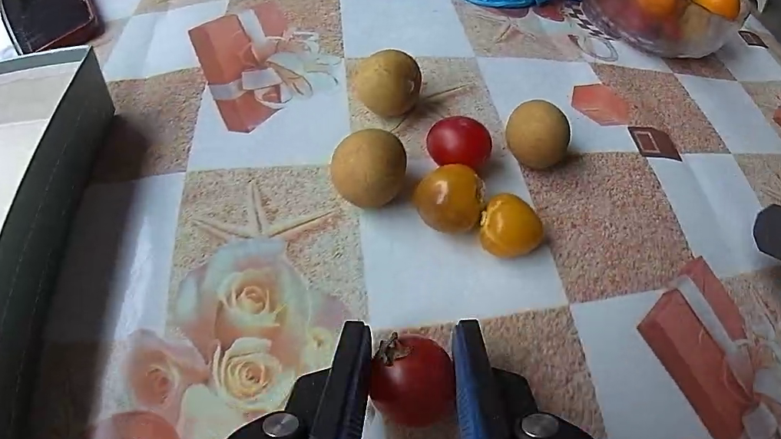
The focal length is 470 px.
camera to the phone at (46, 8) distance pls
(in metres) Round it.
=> 0.22
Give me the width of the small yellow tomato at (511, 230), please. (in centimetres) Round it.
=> 2
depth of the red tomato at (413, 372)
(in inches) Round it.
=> 4
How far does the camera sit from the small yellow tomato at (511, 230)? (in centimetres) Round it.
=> 14
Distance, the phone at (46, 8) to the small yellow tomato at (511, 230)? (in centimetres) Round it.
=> 31
